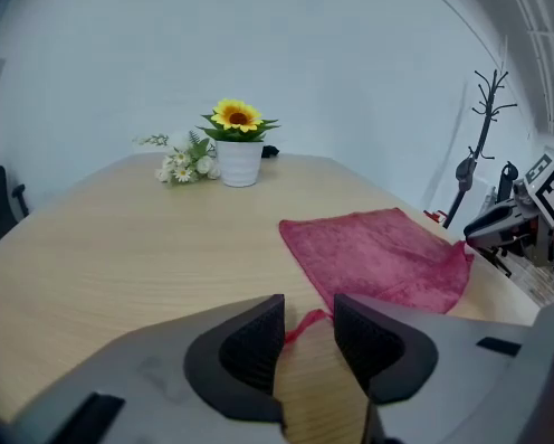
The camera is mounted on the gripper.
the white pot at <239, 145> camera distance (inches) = 12.3
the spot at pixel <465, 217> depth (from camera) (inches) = 40.3
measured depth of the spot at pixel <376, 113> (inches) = 28.4
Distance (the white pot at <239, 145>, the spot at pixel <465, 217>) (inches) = 79.1
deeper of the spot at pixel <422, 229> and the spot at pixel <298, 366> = spot at pixel <422, 229>
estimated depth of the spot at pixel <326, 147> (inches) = 31.8
